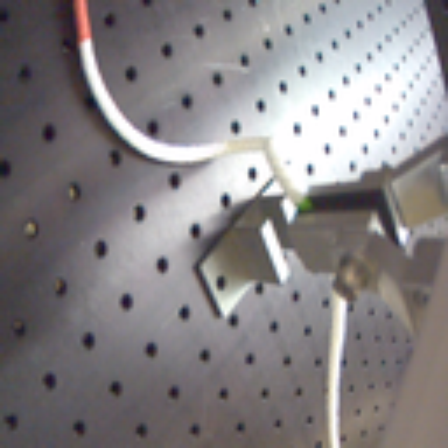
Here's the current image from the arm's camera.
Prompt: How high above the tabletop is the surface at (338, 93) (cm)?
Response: 0.0

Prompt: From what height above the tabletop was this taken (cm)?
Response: 17.7

